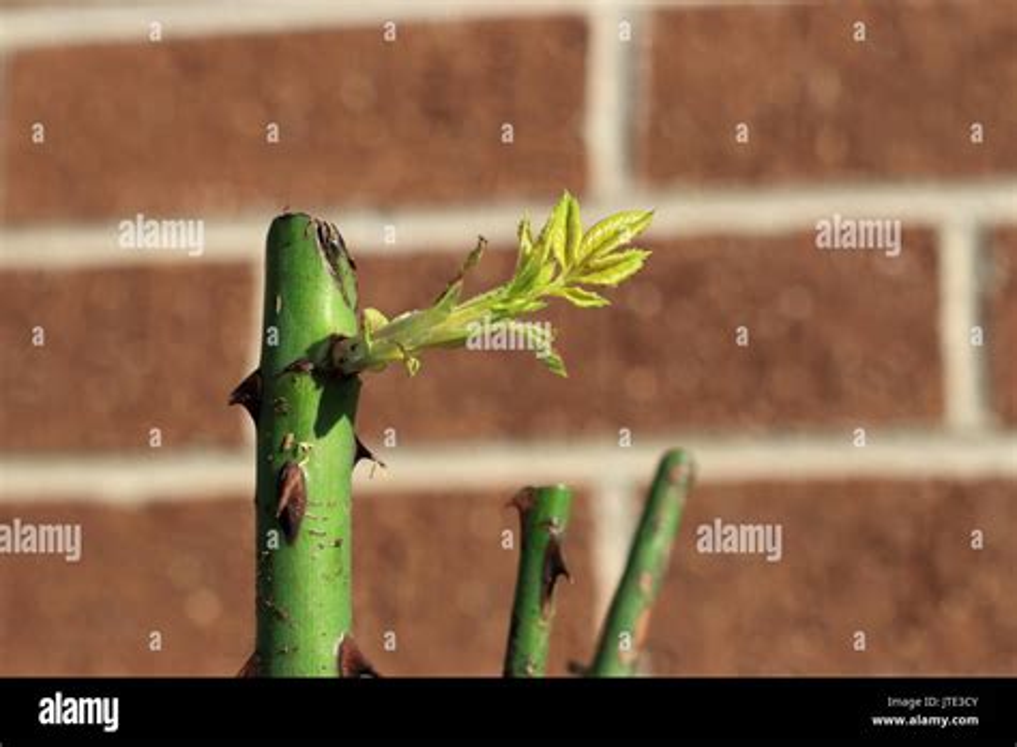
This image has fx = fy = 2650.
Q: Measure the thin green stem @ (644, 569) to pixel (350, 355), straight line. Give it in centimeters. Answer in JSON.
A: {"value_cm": 11.7}
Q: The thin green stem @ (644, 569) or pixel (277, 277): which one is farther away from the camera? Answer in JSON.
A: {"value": "thin green stem @ (644, 569)"}
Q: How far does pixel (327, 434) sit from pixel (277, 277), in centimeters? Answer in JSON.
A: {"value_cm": 2.5}
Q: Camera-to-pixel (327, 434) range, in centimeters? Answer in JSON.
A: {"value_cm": 38.7}
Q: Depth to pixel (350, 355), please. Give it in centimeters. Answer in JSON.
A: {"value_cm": 38.6}
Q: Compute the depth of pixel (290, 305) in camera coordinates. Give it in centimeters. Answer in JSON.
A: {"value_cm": 39.0}
